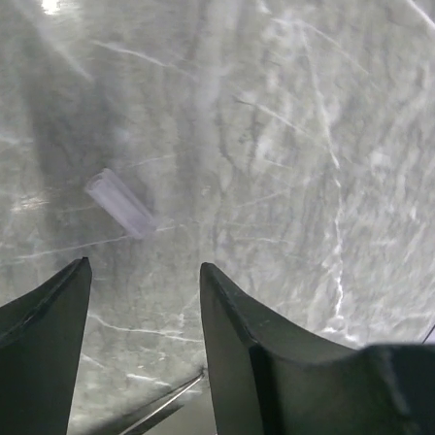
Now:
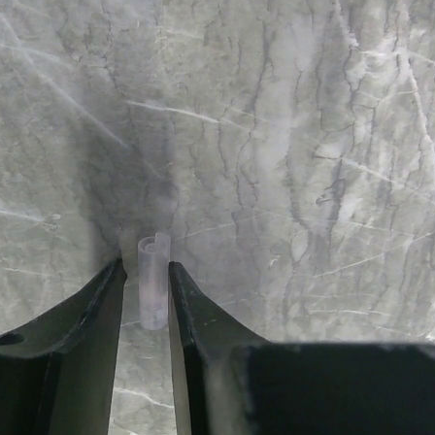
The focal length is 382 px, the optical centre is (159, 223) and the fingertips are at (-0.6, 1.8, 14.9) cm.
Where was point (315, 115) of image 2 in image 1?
[237, 66]
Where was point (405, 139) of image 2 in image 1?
[303, 92]
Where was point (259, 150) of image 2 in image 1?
[196, 92]
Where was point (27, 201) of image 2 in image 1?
[5, 124]
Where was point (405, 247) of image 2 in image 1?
[305, 184]
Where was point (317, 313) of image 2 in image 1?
[239, 240]
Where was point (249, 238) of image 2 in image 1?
[186, 169]
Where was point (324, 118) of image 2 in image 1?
[244, 70]
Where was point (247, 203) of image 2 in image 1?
[185, 137]
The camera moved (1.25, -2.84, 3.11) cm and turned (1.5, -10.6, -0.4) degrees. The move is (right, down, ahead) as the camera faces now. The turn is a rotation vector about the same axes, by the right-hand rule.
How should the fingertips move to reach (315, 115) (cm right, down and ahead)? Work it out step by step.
Match in image 1: (237, 66)
Lens distortion: small
With the camera's turn undone = (237, 66) rotated by (-1.5, 10.6, 0.4) degrees = (314, 70)
Shift in y = 70 - 115 = -45 px
Pixels from centre = 70 - 223 = -153 px
Depth = (focal length × move down - pixels from centre × move ahead) / shift = (382 × (-2.84) - (-153) × 3.11) / (-45) = (-1084.88 - (-475.83)) / (-45) = -609.05 / (-45) = 13.5 cm
Right of the camera = (x - centre x) × depth / focal length = (315 - 159) × 13.5 / 382 = 5.5 cm
Down from the camera = (y - centre y) × depth / focal length = (115 - 223) × 13.5 / 382 = -3.8 cm
Offset = (right, down, depth) - fingertips = (5.5, -3.8, 13.5) - (-0.6, 1.8, 14.9) = (6.1, -5.6, -1.4) cm
Between the fingers? no
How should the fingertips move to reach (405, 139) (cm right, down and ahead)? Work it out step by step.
Match in image 1: (303, 92)
Lens distortion: small
With the camera's turn undone = (303, 92) rotated by (-1.5, 10.6, 0.4) degrees = (390, 93)
Shift in y = 93 - 139 = -46 px
Pixels from centre = 93 - 223 = -130 px
Depth = (focal length × move down - pixels from centre × move ahead) / shift = (382 × (-2.84) - (-130) × 3.11) / (-46) = (-1084.88 - (-404.3)) / (-46) = -680.58 / (-46) = 14.8 cm
Right of the camera ≈ 9.7 cm
Down from the camera ≈ -3.3 cm
Offset = (right, down, depth) - fingertips = (9.7, -3.3, 14.8) - (-0.6, 1.8, 14.9) = (10.3, -5.1, -0.1) cm
Between the fingers? no
